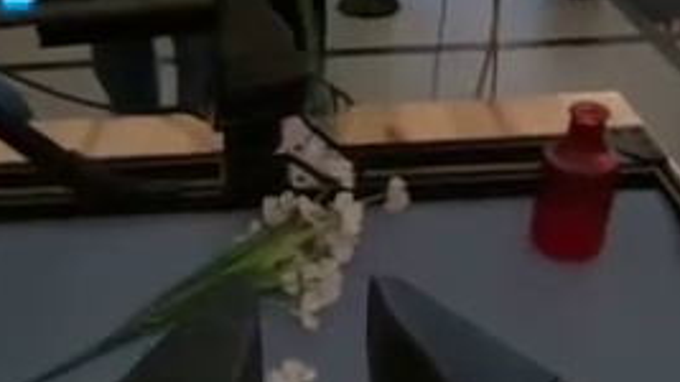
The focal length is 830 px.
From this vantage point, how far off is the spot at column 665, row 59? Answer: The depth is 2.933 m.
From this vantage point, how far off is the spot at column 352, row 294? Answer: The depth is 0.667 m.
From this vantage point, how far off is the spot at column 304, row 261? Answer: The depth is 0.678 m.
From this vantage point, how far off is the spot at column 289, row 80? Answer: The depth is 0.689 m.
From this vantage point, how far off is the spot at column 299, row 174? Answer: The depth is 0.756 m.
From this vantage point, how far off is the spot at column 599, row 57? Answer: The depth is 2.954 m.
